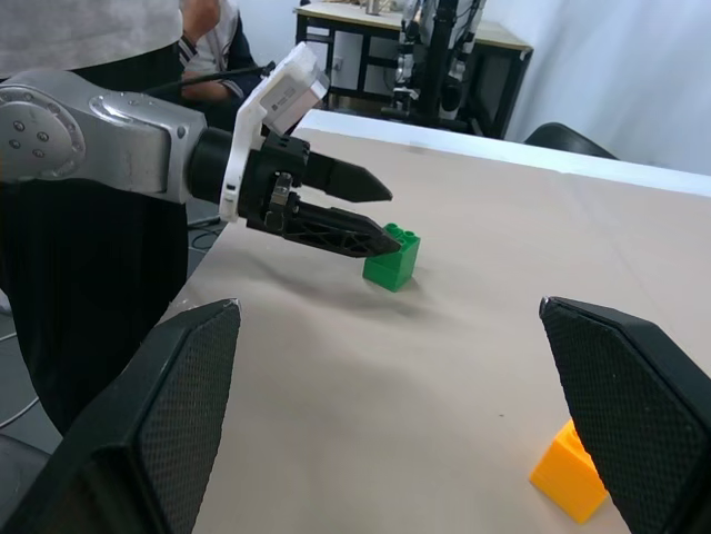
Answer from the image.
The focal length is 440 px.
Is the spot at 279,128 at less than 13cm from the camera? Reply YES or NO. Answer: NO
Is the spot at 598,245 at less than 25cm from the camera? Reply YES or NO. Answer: NO
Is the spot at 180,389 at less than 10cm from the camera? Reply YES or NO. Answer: YES
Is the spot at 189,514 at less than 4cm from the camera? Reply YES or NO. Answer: NO
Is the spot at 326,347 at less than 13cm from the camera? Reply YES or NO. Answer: NO
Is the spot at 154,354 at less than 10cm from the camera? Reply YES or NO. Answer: YES
